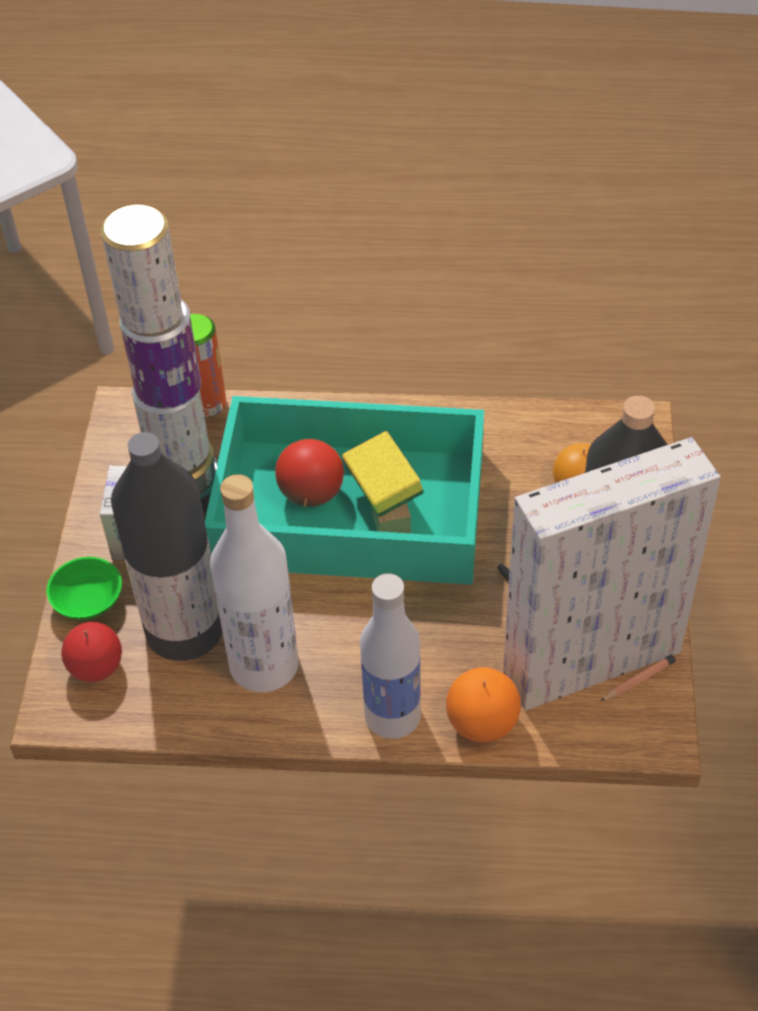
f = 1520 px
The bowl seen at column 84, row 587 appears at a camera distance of 1.73 m.
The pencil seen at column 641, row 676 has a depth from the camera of 1.63 m.
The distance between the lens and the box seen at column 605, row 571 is 1.47 m.
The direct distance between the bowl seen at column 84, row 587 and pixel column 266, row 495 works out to 0.24 m.
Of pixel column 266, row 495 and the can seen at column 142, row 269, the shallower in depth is the can seen at column 142, row 269.
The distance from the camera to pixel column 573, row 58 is 3.56 m.
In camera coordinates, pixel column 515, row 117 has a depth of 3.42 m.
